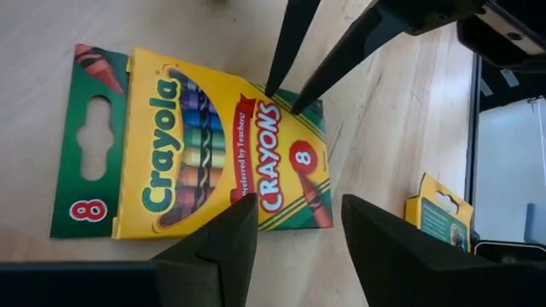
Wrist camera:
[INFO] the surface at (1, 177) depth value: 8.3 cm
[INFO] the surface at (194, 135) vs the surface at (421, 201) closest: The surface at (194, 135)
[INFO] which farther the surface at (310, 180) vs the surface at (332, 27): The surface at (332, 27)
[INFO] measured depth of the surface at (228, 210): 8.9 cm
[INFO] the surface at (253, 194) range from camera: 10.6 cm
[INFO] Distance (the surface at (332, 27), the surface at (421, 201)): 13.6 cm
